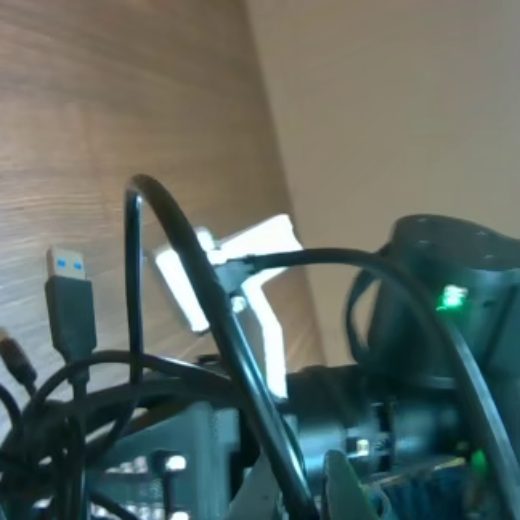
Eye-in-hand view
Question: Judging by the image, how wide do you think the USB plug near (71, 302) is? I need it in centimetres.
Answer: 1.6 cm

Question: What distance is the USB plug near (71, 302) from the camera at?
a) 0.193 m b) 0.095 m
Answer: a

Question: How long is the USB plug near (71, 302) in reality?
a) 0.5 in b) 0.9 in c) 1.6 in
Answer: c

